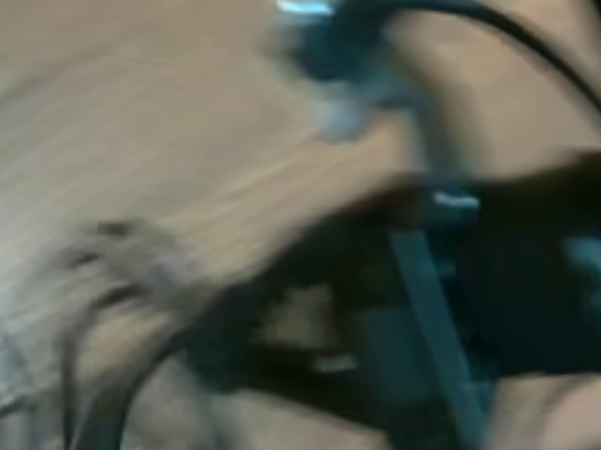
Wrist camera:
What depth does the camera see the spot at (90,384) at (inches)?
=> About 19.4 inches.
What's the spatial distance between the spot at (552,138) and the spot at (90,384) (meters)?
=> About 0.446 meters.
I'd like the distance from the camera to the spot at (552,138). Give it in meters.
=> About 0.774 meters.
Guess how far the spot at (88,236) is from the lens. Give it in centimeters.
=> About 52.3 centimeters.
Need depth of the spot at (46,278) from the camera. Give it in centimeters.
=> About 49.8 centimeters.
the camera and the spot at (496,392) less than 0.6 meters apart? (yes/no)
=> Yes.
